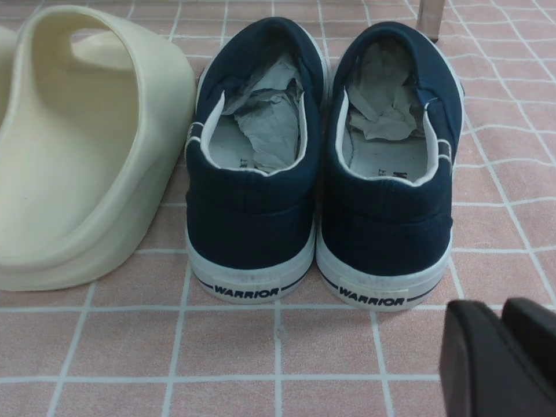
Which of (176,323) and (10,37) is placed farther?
(10,37)

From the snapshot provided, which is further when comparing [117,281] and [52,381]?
[117,281]

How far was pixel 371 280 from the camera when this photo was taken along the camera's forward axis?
251mm

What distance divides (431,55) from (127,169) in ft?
0.57

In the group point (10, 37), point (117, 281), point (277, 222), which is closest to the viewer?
point (277, 222)

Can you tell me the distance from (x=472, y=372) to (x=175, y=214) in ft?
0.84

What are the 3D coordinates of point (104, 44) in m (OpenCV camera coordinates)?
(-0.141, -0.133, 0.433)

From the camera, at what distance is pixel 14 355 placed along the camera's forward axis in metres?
0.25

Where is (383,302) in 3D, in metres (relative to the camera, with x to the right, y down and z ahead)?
(0.053, 0.047, 0.261)

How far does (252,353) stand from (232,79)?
0.15 metres

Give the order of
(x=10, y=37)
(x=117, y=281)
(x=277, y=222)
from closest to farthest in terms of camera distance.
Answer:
(x=277, y=222) < (x=117, y=281) < (x=10, y=37)

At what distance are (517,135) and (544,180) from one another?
5.3 cm

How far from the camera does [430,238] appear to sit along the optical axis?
9.36 inches

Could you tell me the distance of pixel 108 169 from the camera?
0.33 m

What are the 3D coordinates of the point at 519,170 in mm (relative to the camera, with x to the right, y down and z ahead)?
(165, -26, 359)

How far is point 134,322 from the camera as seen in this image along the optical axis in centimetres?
26.3

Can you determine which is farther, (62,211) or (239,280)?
(62,211)

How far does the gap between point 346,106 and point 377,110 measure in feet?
0.14

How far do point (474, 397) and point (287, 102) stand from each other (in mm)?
235

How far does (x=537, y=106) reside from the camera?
1.380ft

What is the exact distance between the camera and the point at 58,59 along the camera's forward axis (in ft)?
1.21

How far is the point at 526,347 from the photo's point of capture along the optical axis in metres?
0.09

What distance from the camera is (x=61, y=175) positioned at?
31.9 centimetres
